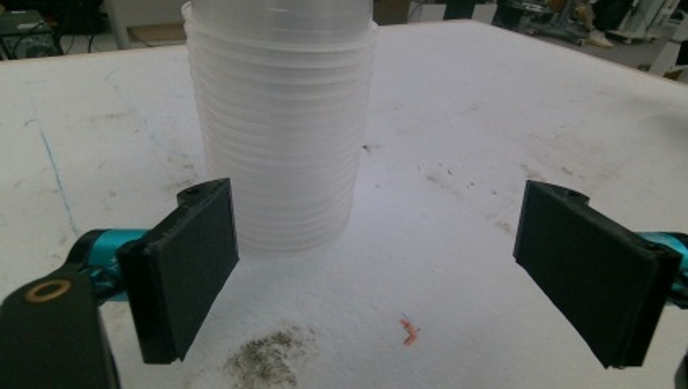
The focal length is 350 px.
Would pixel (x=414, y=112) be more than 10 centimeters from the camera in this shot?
yep

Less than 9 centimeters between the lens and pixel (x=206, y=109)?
nope

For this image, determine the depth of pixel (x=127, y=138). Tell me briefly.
The estimated depth of pixel (x=127, y=138) from the camera is 22.3 centimeters.

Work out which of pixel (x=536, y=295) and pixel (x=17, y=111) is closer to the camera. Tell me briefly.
Of pixel (x=536, y=295) and pixel (x=17, y=111), the camera is closer to pixel (x=536, y=295).

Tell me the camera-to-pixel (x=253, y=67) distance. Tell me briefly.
Pixel (x=253, y=67) is at a depth of 11.4 centimeters.

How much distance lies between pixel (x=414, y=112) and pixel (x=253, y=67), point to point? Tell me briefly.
A straight line from pixel (x=414, y=112) to pixel (x=253, y=67) would be 21.1 centimeters long.

